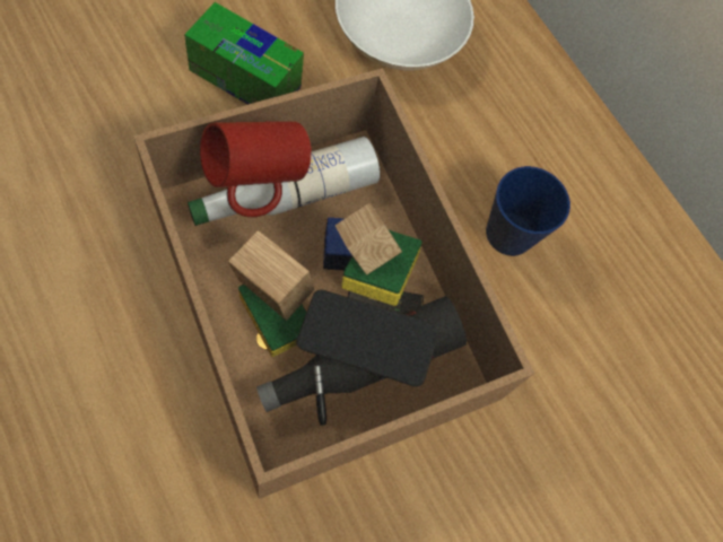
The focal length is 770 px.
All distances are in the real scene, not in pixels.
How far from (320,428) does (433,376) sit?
0.478 feet

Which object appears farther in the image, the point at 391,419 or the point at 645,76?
the point at 645,76

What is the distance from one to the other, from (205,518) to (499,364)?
0.358m

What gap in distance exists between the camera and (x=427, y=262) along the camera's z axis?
95.6 cm

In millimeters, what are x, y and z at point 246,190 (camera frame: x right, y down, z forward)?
(-135, -95, 907)

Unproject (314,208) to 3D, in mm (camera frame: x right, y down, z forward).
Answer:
(-59, -79, 966)

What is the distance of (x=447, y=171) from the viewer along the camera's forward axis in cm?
101.4

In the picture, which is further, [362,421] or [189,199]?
[189,199]

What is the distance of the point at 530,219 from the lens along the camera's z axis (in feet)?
3.237

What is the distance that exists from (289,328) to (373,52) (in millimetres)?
428

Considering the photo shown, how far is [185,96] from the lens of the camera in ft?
3.311

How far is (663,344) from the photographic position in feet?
3.134

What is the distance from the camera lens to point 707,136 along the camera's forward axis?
1113 millimetres

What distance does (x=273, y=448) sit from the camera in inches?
33.30

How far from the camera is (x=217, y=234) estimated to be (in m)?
0.936

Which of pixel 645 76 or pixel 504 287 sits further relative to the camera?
pixel 645 76

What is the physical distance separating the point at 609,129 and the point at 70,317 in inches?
29.48
